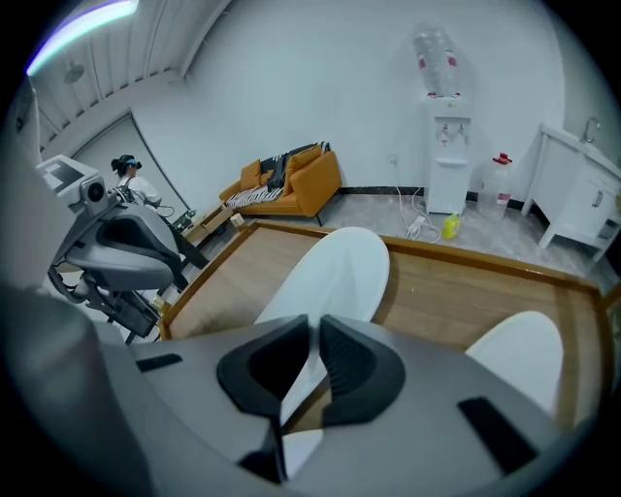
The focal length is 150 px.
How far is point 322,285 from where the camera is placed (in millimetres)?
154

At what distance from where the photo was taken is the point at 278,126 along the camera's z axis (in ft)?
4.53

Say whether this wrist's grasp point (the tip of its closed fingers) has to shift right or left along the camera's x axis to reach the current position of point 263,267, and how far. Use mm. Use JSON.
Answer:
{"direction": "left", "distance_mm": 74}

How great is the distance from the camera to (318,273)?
0.16 meters

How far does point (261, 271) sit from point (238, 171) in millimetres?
2821

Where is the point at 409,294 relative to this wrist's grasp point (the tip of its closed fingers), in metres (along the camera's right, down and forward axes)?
(0.103, -0.002, 0.021)

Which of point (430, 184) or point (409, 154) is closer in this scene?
point (430, 184)

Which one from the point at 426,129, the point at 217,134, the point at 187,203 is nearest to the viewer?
the point at 426,129

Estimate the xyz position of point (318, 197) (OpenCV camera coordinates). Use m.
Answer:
(0.036, -0.435, 1.308)

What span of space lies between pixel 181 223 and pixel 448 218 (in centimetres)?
296.8

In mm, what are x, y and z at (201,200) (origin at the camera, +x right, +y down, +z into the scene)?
(-2069, -804, 2204)

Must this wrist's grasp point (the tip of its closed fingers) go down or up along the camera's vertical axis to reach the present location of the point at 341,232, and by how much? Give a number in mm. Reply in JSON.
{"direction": "up", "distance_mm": 68}

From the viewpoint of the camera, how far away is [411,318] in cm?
11.2

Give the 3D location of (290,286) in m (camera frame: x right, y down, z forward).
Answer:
(-0.028, 0.049, 0.164)

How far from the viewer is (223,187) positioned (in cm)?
245.1

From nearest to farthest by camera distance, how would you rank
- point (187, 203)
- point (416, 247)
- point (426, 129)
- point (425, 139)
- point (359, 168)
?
point (416, 247) → point (426, 129) → point (425, 139) → point (359, 168) → point (187, 203)

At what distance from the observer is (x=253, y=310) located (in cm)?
17.0

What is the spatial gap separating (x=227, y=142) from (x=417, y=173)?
2680mm

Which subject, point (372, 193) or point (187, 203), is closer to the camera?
point (372, 193)

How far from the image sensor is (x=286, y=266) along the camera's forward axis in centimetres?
20.8

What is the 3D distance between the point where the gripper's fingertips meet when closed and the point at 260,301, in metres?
0.10

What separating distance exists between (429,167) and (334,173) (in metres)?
0.89

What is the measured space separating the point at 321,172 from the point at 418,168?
0.88 metres

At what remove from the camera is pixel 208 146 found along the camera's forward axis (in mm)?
2018

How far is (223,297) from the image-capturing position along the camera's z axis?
198 mm

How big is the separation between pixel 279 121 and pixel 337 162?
811mm

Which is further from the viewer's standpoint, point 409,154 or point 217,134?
point 217,134
